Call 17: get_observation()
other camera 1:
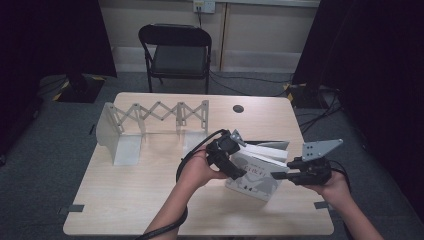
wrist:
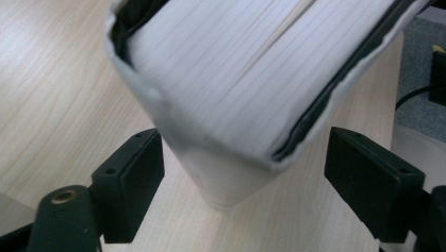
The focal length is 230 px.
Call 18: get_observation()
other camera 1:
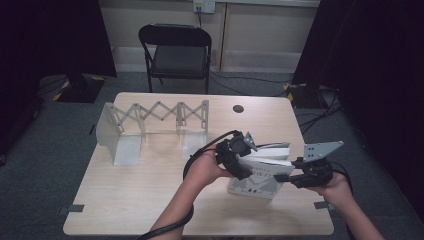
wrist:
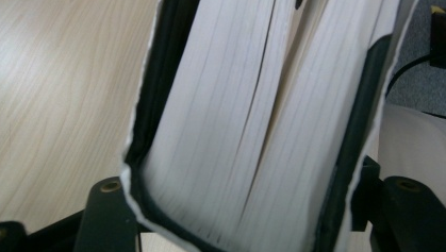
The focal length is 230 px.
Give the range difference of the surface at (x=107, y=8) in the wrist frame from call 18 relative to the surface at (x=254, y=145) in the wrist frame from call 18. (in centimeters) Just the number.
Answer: 25.1
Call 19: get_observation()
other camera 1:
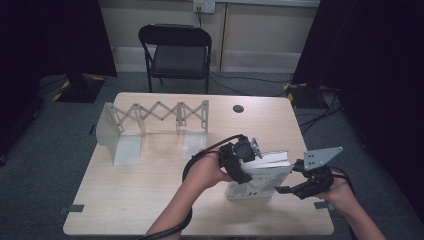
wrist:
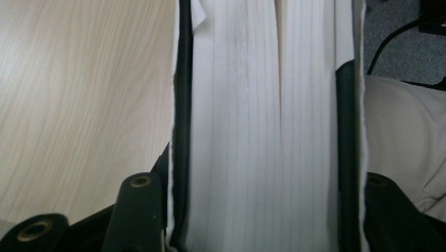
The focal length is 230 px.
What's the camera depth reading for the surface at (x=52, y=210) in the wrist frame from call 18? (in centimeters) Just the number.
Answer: 23.8
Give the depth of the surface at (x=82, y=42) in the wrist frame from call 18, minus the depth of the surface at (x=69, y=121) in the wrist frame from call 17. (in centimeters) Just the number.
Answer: 5.2
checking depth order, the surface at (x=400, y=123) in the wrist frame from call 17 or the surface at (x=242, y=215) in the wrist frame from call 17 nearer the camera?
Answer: surface at (x=242, y=215) in the wrist frame from call 17
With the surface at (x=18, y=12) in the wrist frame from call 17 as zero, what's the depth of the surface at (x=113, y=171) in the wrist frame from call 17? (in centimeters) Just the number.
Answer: -24.3
